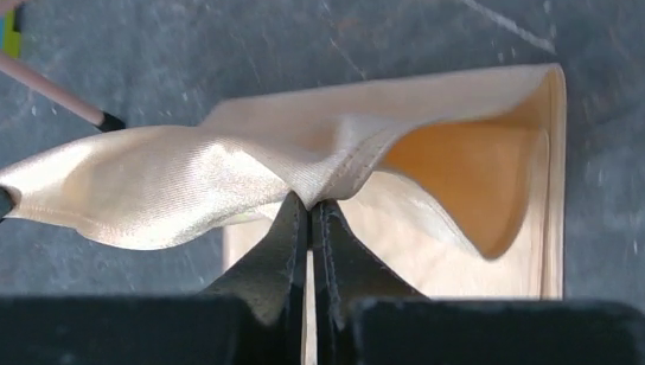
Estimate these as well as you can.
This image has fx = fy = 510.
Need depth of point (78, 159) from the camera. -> 23.7 cm
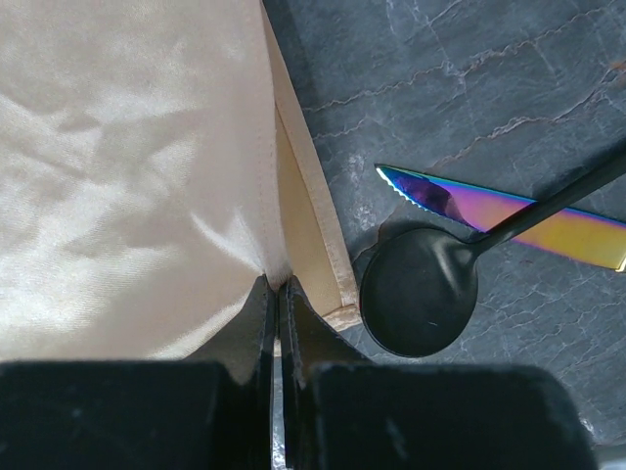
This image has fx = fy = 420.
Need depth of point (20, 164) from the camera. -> 16.4 cm
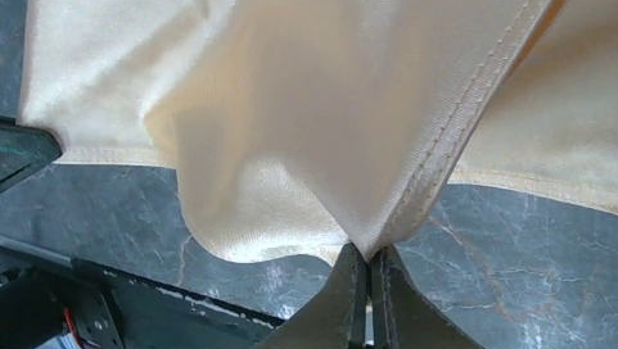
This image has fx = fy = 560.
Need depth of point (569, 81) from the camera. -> 17.4 cm
